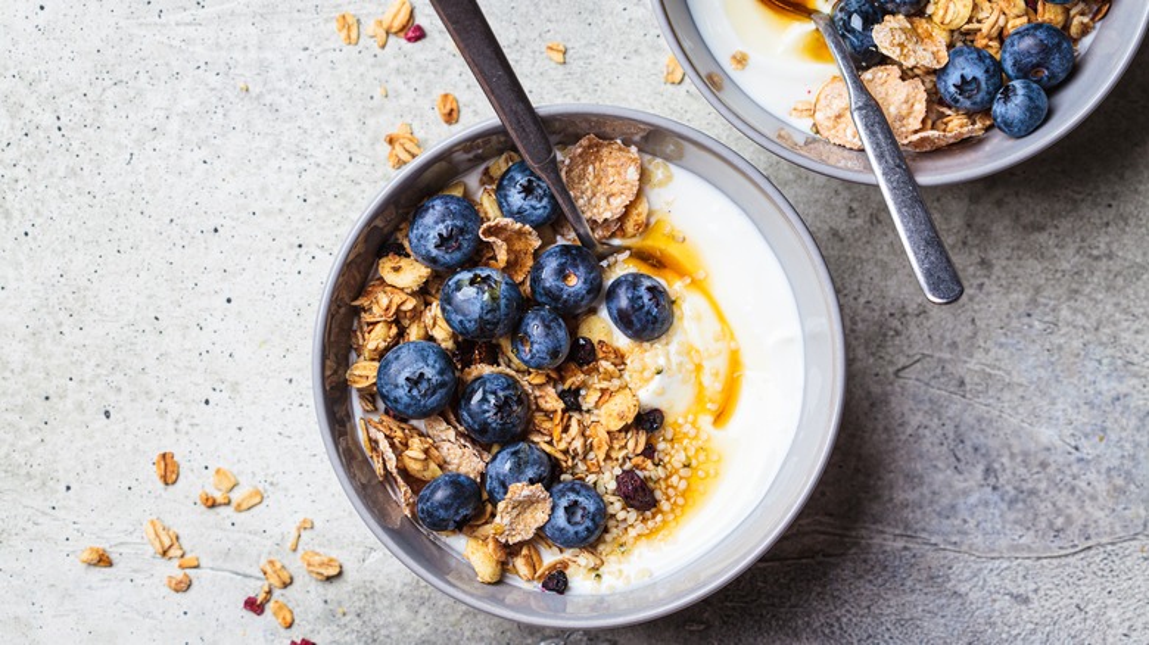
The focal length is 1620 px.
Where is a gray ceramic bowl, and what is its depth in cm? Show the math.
Location: (769, 504)
Opposite edges: (318, 416), (840, 323)
Size in pixels = sqrt((840 - 318)**2 + (416 - 323)**2) = 530 px
True size ~ 12.5 cm
Distance from the camera = focal length * true size / size in pixels = 1620 * 12.5 / 530 = 38.2 cm
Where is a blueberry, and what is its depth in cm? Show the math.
Location: (480, 304)
Opposite edges: (439, 296), (519, 309)
Size in pixels = sqrt((519 - 439)**2 + (309 - 296)**2) = 81 px
True size ~ 1.8 cm
Distance from the camera = focal length * true size / size in pixels = 1620 * 1.8 / 81 = 36.0 cm
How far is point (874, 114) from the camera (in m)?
0.380
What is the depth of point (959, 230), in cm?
42.3
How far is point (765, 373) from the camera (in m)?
0.391
